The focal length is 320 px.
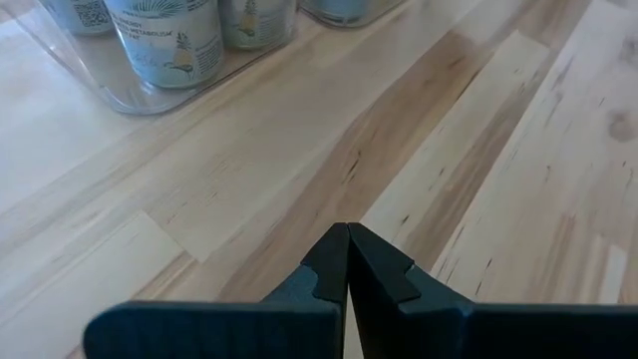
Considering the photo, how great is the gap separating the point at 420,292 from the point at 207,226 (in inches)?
5.00

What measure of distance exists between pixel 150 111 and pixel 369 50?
16.5 centimetres

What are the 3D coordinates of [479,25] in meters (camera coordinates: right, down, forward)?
(0.145, -0.144, 0.293)

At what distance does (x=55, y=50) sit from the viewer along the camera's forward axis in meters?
0.210

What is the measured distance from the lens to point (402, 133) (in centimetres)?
21.3

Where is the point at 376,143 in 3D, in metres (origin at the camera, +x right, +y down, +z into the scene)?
(0.035, -0.025, 0.206)

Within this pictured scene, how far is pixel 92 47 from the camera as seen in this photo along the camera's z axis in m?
0.215

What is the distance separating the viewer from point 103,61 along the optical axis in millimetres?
210

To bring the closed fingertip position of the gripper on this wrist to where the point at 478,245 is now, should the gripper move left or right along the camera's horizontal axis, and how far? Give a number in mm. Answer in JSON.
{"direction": "right", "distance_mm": 77}

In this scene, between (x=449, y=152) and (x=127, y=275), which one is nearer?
(x=127, y=275)

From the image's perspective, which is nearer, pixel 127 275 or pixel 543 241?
pixel 127 275

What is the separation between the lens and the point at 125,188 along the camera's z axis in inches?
6.59

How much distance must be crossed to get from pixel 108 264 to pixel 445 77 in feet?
0.819

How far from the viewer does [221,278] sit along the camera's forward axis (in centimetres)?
15.1

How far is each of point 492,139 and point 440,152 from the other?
44mm

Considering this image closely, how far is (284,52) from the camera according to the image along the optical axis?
0.783 ft

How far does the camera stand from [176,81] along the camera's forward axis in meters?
0.194

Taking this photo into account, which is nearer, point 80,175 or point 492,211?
point 80,175

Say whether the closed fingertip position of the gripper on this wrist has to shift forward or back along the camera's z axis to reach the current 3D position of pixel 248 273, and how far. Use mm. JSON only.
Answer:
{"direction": "forward", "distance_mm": 44}

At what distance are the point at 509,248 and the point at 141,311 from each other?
0.632 ft

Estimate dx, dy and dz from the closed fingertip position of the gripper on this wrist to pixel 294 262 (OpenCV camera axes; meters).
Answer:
(-0.023, 0.021, 0.050)

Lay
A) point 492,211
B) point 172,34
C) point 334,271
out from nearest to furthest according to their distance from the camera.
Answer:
1. point 334,271
2. point 172,34
3. point 492,211

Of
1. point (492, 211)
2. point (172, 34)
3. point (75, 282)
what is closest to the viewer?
point (75, 282)

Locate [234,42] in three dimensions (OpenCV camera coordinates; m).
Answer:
(-0.061, -0.098, 0.224)

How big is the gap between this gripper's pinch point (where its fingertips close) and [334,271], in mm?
40

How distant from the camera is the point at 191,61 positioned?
0.186m

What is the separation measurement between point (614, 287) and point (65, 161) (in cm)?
30.6
